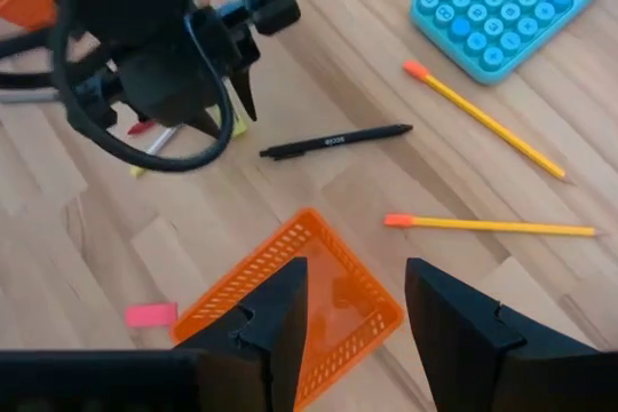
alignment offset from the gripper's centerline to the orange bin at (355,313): 0.6 inches right and 5.7 inches down.
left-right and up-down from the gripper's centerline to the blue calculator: 5.3 inches right and 3.4 inches up.
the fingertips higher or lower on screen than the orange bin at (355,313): Higher.
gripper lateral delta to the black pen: 1.5 inches left.
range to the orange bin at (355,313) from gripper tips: 9.0 inches.
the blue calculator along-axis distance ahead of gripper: 10.2 inches.
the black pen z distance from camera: 13.9 inches.
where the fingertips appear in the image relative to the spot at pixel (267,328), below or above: Above.
